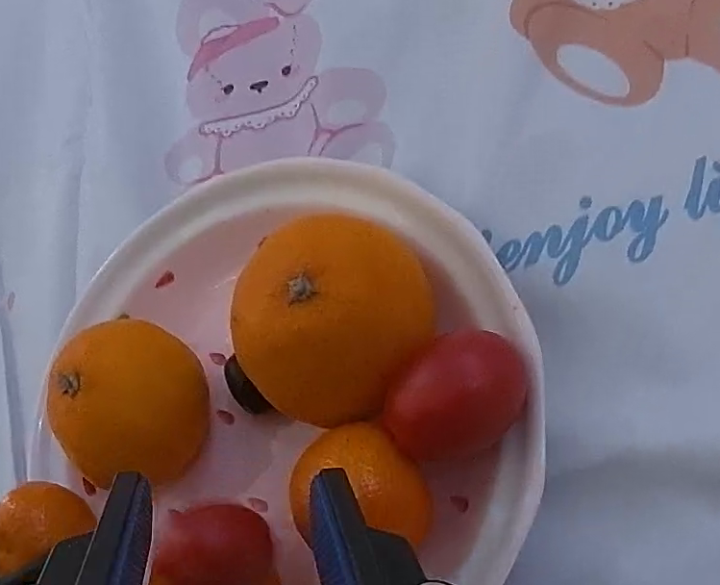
Q1. Am I right that the spot at [599, 292] is closer to the camera than the spot at [314, 153], or not? Answer yes or no.
A1. Yes

Q2. What distance separates the spot at [590, 281] from the camera (centimeters)? Leave out the unit.
A2. 16.9

Q3. Depth reading at the spot at [308, 85] (centimeters)? Leave out the unit.
A3. 24.2

Q4. Depth to the spot at [2, 130], please. Answer in centimeters. Leave out the unit.
A4. 32.2

Q5. How far off is the spot at [599, 292] from the spot at [590, 281] (centimeters)? Leave out the unit.
A5. 0.4

Q6. What's the distance from my viewpoint to the spot at [533, 147] (centimeters)? Leave out the unit.
A6. 18.9

Q7. how far away is the spot at [353, 366] from the camera in this shot
Answer in centimeters. Leave out the unit.
A7. 15.9

